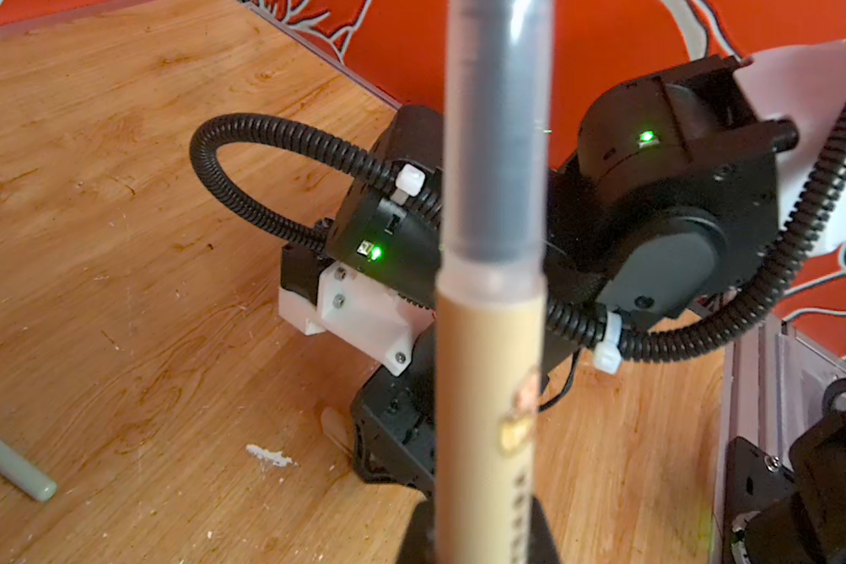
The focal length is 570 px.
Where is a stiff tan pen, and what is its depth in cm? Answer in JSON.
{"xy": [499, 18], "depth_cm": 5.4}
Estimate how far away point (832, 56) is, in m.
0.21
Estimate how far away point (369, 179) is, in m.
0.21
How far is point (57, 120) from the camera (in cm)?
46.1
